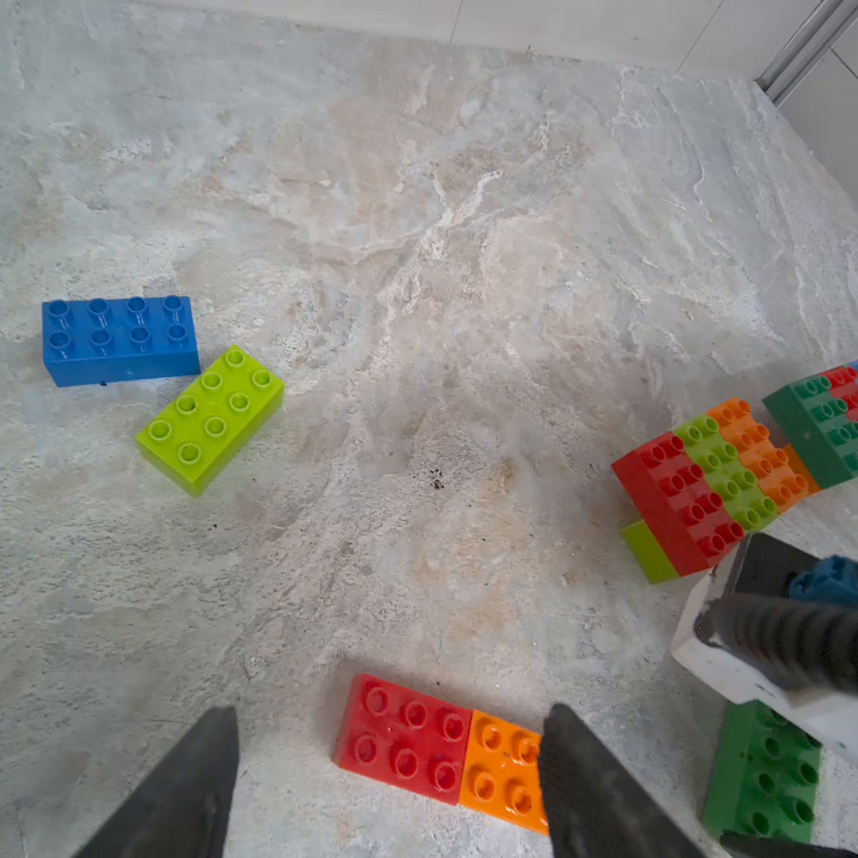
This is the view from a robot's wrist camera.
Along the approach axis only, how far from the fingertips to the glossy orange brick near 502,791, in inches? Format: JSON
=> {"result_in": 1.9}
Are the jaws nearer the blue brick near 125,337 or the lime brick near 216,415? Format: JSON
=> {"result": "lime brick"}
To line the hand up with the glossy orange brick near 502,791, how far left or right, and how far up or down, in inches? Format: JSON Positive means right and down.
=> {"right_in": 1.7, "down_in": 4.2}
